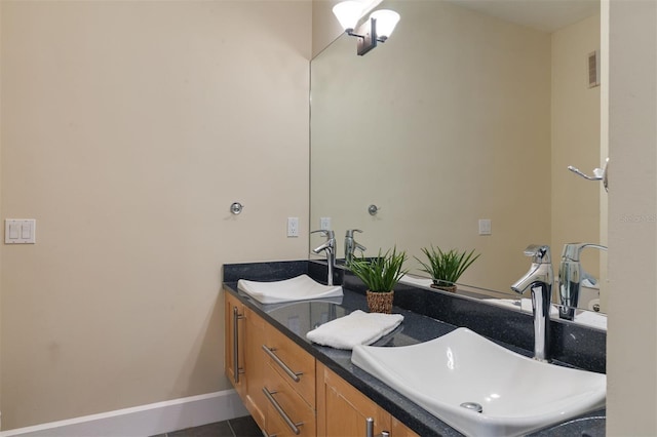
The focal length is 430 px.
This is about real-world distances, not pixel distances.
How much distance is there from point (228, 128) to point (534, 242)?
166 centimetres

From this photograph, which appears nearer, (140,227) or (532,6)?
(532,6)

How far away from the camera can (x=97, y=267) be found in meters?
2.09

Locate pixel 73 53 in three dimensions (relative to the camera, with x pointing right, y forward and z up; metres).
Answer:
(-1.19, 2.03, 0.77)

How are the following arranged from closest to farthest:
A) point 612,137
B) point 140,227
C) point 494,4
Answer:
point 612,137 < point 494,4 < point 140,227

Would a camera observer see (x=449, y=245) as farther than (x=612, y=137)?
Yes

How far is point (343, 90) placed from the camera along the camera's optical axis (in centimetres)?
238

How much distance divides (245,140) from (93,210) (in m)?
0.84

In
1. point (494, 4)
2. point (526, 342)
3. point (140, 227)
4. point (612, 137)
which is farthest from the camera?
point (140, 227)

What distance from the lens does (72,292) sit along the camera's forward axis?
6.70 feet

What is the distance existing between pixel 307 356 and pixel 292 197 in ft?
4.41

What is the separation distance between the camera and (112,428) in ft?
6.95

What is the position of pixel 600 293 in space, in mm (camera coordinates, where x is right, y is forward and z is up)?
(677, 1083, -188)

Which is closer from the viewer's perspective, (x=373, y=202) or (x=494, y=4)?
(x=494, y=4)

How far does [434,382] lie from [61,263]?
5.83 ft

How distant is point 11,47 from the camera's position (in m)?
1.91

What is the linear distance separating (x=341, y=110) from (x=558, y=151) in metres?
1.39

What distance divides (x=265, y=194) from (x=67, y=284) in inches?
41.7

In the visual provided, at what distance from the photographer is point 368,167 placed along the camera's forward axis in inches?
88.4

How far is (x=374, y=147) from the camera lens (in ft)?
7.21

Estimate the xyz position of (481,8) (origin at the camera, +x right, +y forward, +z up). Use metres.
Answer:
(0.55, 1.55, 0.75)

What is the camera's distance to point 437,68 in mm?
1744

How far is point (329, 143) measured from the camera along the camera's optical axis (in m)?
2.48
